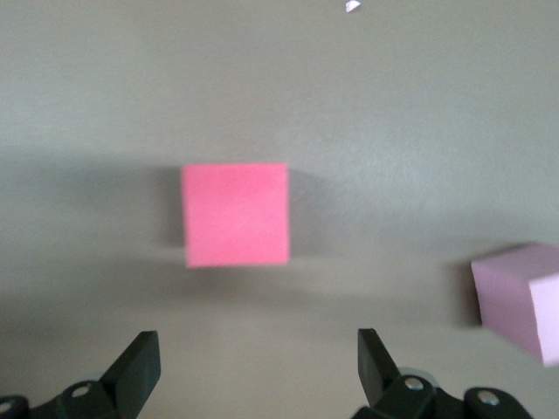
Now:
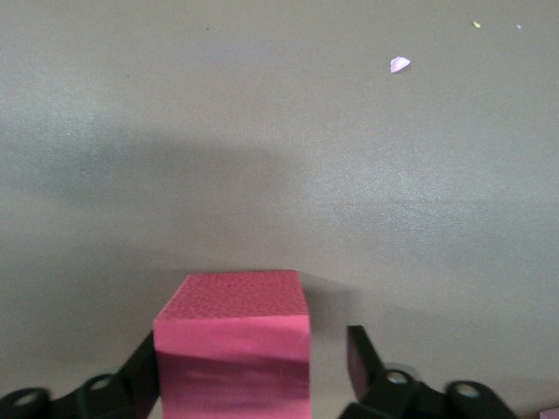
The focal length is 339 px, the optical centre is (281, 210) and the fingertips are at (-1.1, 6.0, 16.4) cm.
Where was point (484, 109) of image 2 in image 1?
[417, 37]
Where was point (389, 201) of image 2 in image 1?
[350, 107]
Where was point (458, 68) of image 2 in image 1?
[394, 8]
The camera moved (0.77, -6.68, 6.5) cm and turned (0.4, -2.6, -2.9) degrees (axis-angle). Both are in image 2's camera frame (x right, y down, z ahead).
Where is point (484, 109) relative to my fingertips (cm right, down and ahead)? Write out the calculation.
In image 1: (417, 37)
Lens distortion: small
Corrected for the turn = (417, 37) rotated by (-0.4, 2.6, 2.9) degrees = (443, 44)
Shift in y = 44 − 109 = -65 px
Pixels from centre = 44 − 210 = -166 px
Depth = (focal length × move down − pixels from centre × move ahead) ÷ shift = (339 × (-6.68) − (-166) × 6.5) ÷ (-65) = (-2264.52 − (-1079)) ÷ (-65) = -1185.52 ÷ (-65) = 18.2 cm
Right of the camera = (x − centre x) × depth ÷ focal length = (484 − 281) × 18.2 ÷ 339 = 10.9 cm
Down from the camera = (y − centre y) × depth ÷ focal length = (109 − 210) × 18.2 ÷ 339 = -5.4 cm
Offset = (right, down, depth) − fingertips = (10.9, -5.4, 18.2) − (-1.1, 6.0, 16.4) = (12.0, -11.4, 1.8) cm
Is that point where the fingertips would close? no
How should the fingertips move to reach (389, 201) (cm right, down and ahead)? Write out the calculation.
In image 1: (350, 107)
Lens distortion: small
Corrected for the turn = (350, 107) rotated by (-0.4, 2.6, 2.9) degrees = (371, 113)
Shift in y = 113 − 201 = -88 px
Pixels from centre = 113 − 210 = -97 px
Depth = (focal length × move down − pixels from centre × move ahead) ÷ shift = (339 × (-6.68) − (-97) × 6.5) ÷ (-88) = (-2264.52 − (-630.5)) ÷ (-88) = -1634.02 ÷ (-88) = 18.6 cm
Right of the camera = (x − centre x) × depth ÷ focal length = (389 − 281) × 18.6 ÷ 339 = 5.9 cm
Down from the camera = (y − centre y) × depth ÷ focal length = (201 − 210) × 18.6 ÷ 339 = -0.5 cm
Offset = (right, down, depth) − fingertips = (5.9, -0.5, 18.6) − (-1.1, 6.0, 16.4) = (7.0, -6.5, 2.2) cm
Is that point where the fingertips would close? no
